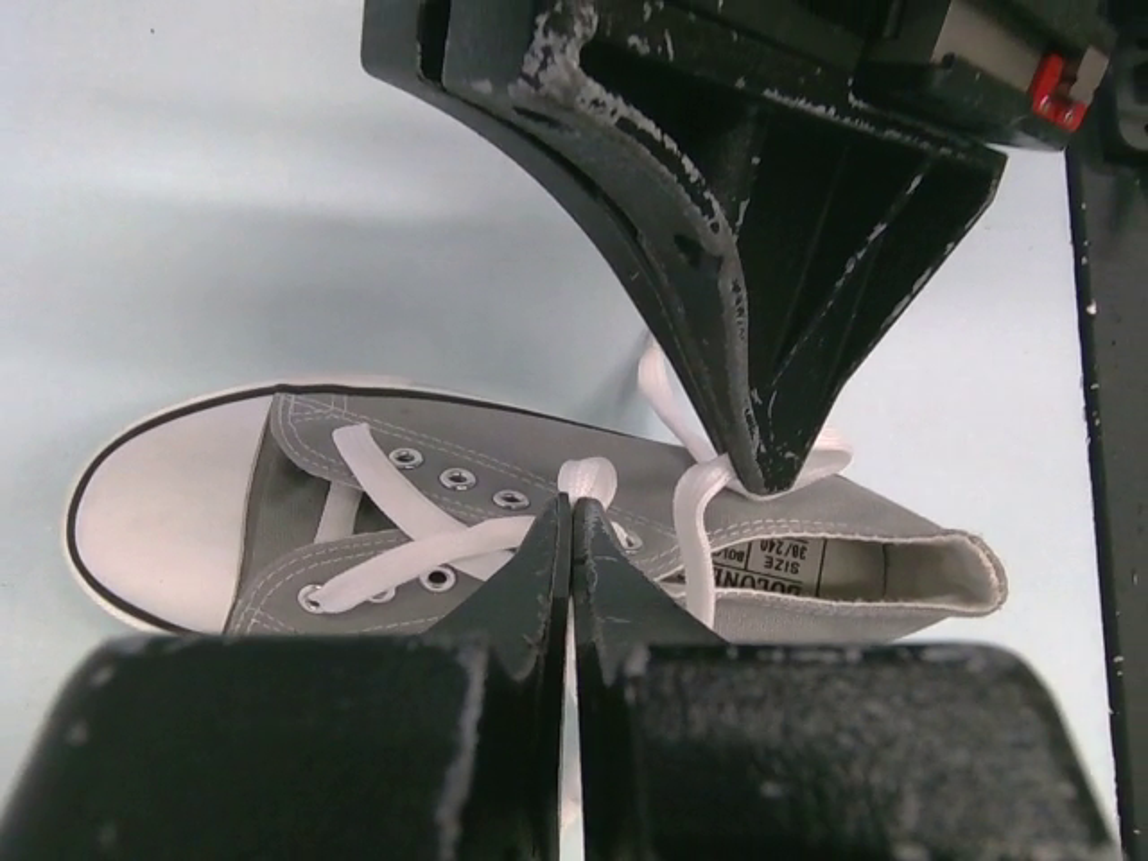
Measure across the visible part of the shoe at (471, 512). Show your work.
Real size ≈ 23.5 cm
Edges: (71, 505), (926, 520)
Size in the image = sqrt((926 - 71)^2 + (520 - 505)^2) = 855 px
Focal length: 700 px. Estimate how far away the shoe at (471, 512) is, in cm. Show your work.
Distance = focal length * real size / size in the image = 700 * 23.5 / 855 = 19.2 cm
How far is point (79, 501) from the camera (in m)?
0.192
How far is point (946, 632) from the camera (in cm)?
24.9
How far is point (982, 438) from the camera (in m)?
0.264
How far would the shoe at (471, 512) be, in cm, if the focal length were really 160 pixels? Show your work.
Distance = focal length * real size / size in the image = 160 * 23.5 / 855 = 4.4 cm
